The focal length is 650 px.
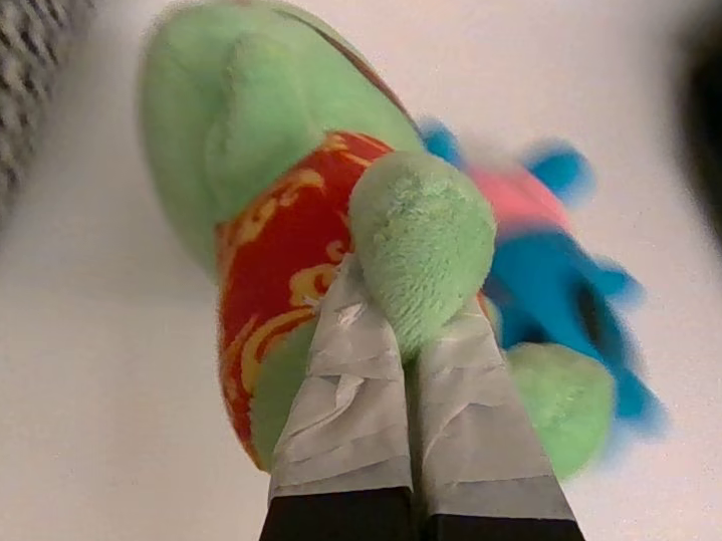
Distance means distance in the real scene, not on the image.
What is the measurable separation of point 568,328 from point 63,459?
216 millimetres

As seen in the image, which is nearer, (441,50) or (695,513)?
(695,513)

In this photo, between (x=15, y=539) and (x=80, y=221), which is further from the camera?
(x=80, y=221)

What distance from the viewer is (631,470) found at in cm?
34.1

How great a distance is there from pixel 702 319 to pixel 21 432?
40.2 centimetres

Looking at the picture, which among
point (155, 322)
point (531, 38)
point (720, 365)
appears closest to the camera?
point (155, 322)

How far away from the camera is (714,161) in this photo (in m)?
0.547

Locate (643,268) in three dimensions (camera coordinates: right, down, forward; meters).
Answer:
(0.187, -0.001, 0.444)

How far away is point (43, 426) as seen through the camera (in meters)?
0.253

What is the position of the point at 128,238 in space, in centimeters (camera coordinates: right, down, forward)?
(-11.5, -1.6, 32.0)

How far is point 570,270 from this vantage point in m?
0.311

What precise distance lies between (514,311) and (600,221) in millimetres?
209

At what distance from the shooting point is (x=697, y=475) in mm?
355

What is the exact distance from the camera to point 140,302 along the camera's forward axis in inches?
11.86

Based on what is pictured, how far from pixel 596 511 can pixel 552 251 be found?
0.130 m

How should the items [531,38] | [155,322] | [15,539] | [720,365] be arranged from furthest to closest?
[531,38], [720,365], [155,322], [15,539]

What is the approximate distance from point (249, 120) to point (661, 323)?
0.335 metres

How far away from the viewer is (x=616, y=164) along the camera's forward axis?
0.512 metres

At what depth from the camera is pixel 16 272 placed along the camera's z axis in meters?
0.289

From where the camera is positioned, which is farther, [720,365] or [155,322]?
[720,365]

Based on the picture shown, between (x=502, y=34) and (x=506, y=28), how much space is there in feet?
0.037

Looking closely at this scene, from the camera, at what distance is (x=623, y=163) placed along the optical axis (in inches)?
20.28

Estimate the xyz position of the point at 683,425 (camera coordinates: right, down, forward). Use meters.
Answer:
(0.182, 0.088, 0.374)
